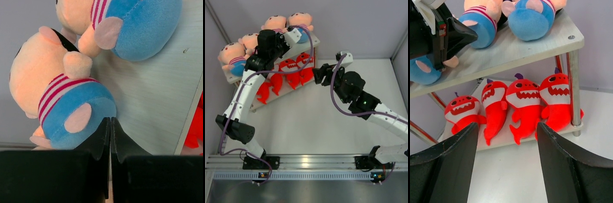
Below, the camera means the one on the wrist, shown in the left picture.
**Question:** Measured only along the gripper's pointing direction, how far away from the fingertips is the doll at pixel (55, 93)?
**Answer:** About 3.2cm.

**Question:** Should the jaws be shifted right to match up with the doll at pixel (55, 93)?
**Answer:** Nope.

